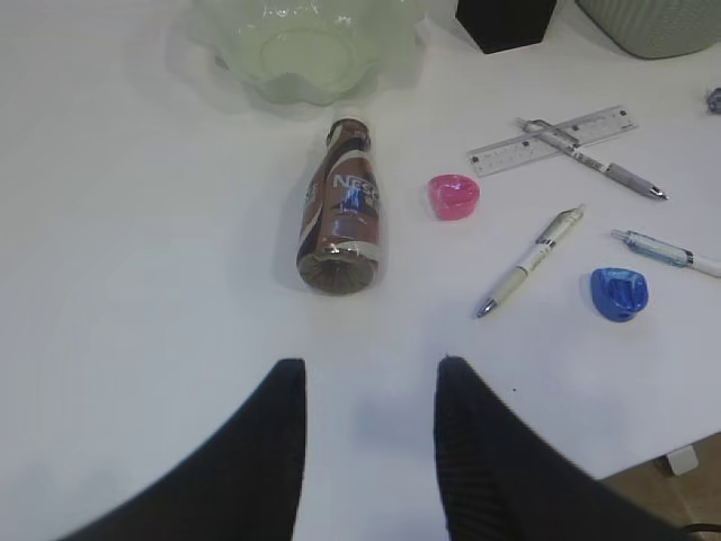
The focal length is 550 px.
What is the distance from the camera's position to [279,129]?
504 millimetres

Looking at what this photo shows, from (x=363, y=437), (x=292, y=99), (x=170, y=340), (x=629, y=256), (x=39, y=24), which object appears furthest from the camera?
(x=39, y=24)

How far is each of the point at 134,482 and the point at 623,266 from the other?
386 millimetres

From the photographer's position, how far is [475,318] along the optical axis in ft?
1.353

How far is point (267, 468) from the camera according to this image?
81 mm

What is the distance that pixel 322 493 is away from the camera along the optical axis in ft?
1.114

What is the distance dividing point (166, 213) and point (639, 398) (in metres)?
0.377

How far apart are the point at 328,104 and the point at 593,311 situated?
29.4 cm

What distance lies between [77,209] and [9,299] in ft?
0.279

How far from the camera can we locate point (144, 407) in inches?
14.17

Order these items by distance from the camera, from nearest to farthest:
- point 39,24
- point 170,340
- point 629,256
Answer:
1. point 170,340
2. point 629,256
3. point 39,24

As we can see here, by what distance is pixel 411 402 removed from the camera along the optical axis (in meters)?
0.374

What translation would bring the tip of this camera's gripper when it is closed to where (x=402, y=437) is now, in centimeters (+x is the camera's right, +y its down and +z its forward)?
(2.5, 8.8, 24.0)

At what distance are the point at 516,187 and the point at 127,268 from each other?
1.065 ft

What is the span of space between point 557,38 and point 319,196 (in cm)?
37.4

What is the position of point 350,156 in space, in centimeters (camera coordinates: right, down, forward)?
(-0.8, -7.4, 42.7)

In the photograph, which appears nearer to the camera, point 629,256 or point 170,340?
point 170,340

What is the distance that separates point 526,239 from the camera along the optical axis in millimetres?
456

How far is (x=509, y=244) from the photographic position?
1.482 feet

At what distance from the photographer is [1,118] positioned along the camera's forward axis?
0.486 metres

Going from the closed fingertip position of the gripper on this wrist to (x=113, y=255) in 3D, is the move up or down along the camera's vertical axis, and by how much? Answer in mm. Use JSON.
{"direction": "up", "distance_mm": 30}

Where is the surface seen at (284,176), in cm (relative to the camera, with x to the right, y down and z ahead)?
(-6.6, -6.5, 47.4)

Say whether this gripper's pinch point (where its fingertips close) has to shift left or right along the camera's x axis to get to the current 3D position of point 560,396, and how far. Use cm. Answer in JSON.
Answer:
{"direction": "right", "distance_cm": 13.5}

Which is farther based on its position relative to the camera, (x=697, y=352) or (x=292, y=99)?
(x=292, y=99)

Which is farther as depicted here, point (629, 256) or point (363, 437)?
point (629, 256)

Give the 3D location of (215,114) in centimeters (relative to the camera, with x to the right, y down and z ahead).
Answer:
(-13.3, -12.6, 50.9)

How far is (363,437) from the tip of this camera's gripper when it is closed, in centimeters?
25.4
